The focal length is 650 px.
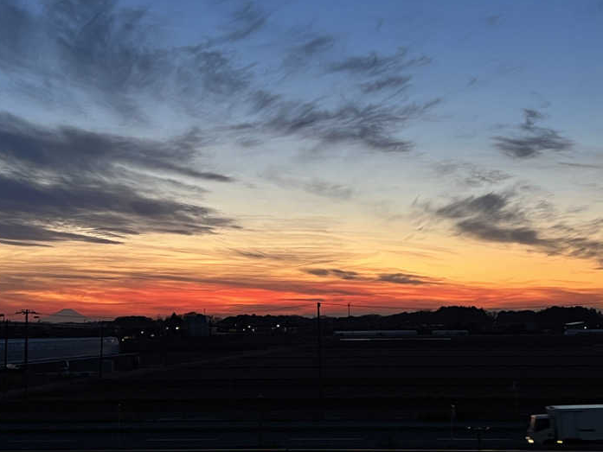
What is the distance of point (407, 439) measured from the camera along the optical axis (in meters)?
42.1

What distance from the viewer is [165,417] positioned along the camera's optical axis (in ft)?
184

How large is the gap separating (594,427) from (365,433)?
15328mm

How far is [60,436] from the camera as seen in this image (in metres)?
46.4

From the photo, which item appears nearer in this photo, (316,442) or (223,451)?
(223,451)

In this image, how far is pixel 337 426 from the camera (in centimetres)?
4848

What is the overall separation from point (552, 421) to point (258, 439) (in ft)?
60.1

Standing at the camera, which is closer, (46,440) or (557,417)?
(557,417)

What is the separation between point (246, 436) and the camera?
45.2 meters

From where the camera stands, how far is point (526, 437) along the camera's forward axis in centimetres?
4120

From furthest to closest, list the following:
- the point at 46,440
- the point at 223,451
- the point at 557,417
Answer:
the point at 46,440 > the point at 557,417 > the point at 223,451

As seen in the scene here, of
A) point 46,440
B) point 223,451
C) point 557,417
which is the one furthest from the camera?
point 46,440

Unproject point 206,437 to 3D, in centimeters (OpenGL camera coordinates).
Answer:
(-653, -1456, -4501)

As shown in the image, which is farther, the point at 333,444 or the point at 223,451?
the point at 333,444

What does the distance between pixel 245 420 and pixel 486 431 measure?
19.2 metres

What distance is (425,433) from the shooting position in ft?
149

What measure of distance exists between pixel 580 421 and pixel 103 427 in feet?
112

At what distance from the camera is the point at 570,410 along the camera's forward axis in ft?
124

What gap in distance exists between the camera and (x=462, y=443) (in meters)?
40.1

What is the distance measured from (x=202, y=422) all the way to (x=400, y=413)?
1707cm

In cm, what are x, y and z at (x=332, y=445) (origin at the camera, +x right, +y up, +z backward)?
(195, -1364, -4045)

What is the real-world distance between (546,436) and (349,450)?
3318 cm

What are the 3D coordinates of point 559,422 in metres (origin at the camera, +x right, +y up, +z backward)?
(15.15, -11.53, -37.86)
